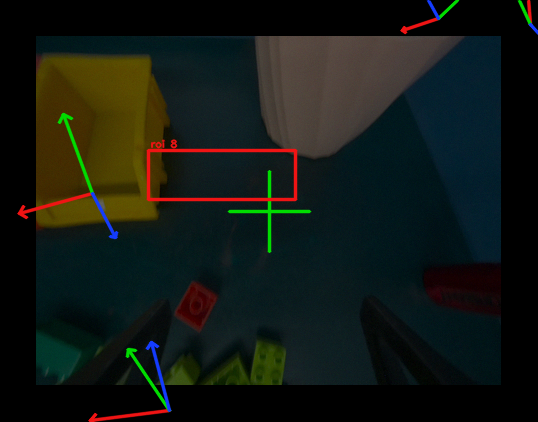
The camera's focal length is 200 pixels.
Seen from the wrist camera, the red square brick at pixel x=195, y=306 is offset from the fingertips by 73 millimetres to the left.
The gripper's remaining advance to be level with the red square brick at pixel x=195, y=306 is 84 millimetres.
